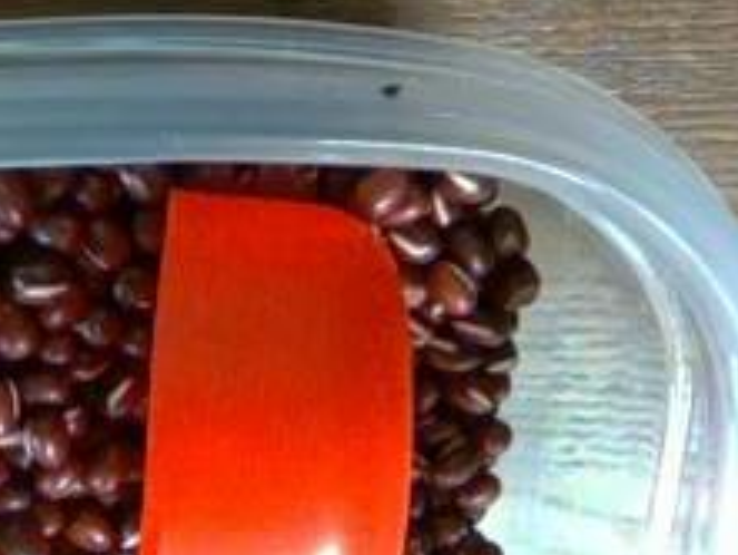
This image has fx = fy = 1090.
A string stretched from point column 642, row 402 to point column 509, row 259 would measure 76 mm.
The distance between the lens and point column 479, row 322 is 136 mm.
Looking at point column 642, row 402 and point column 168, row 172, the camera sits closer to point column 168, row 172.
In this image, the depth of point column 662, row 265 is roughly 109 mm.
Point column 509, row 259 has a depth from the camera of 137 mm.
